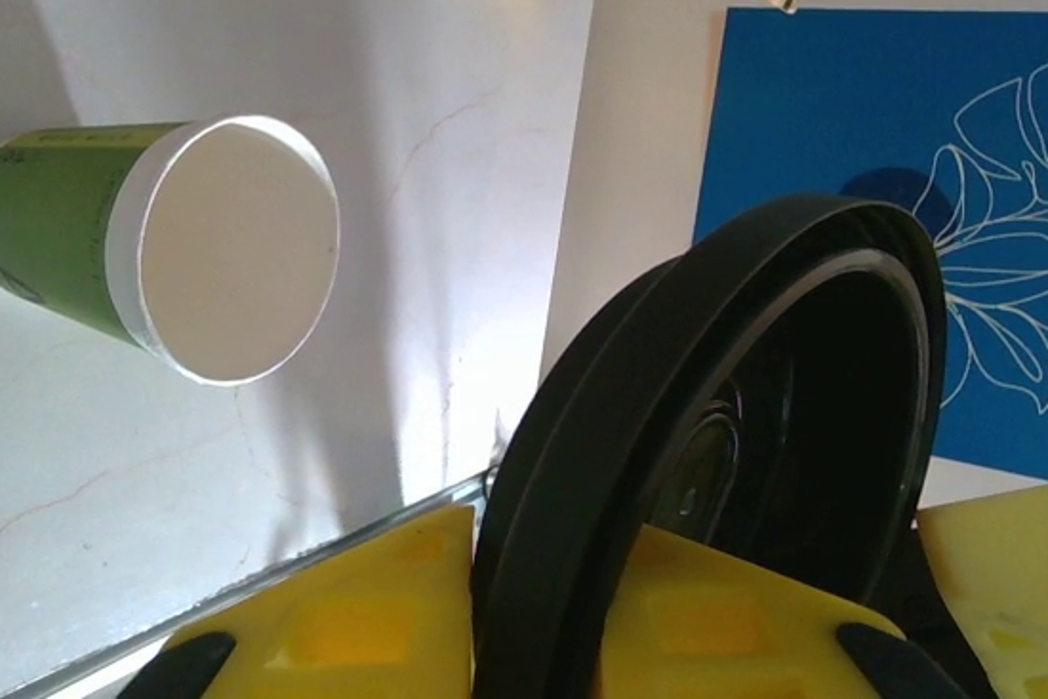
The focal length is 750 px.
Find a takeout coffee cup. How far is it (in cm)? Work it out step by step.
Pixel: (73, 225)
Opposite edges: (146, 126), (146, 349)
Span in the image = 349 - 126 = 223 px
True span: about 6.8 cm
Distance = focal length * true span / span in the image = 750 * 6.8 / 223 = 22.9 cm
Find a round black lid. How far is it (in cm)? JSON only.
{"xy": [749, 406], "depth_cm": 15.6}
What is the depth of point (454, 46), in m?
0.540
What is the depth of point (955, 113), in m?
0.697
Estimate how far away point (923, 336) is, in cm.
14.2
